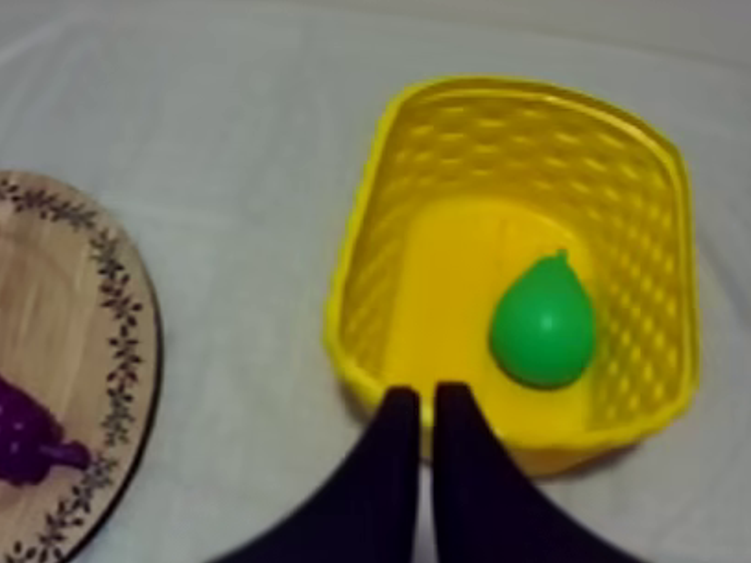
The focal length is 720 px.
Prompt: Want the yellow latticed plastic basket at (648,227) closer to the image centre? Push it from which side, right or left?
Response: right

Prompt: If a curtain were drawn across the photo starting from the left edge, would the yellow latticed plastic basket at (648,227) be hidden before the centre is?
Response: no

